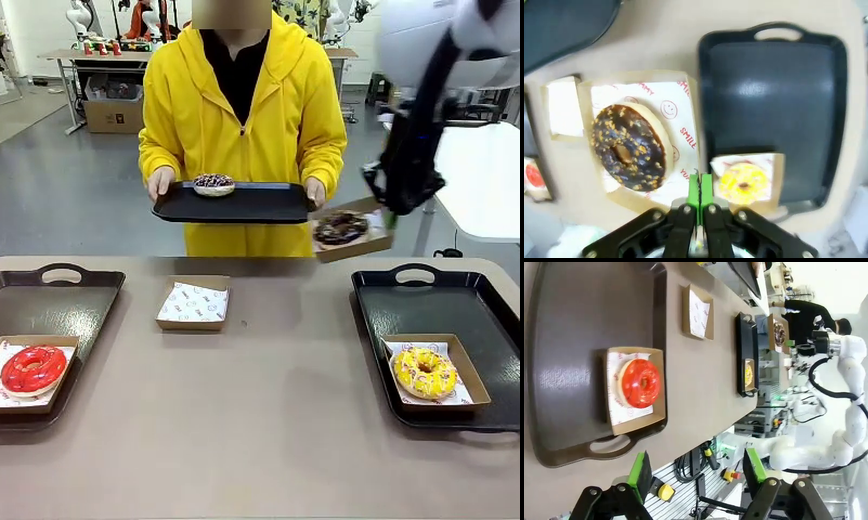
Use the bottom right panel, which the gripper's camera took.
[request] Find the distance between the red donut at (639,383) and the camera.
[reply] 13.3 inches
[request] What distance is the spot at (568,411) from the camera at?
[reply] 10.2 inches
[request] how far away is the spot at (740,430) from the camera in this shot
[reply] 109.3 inches
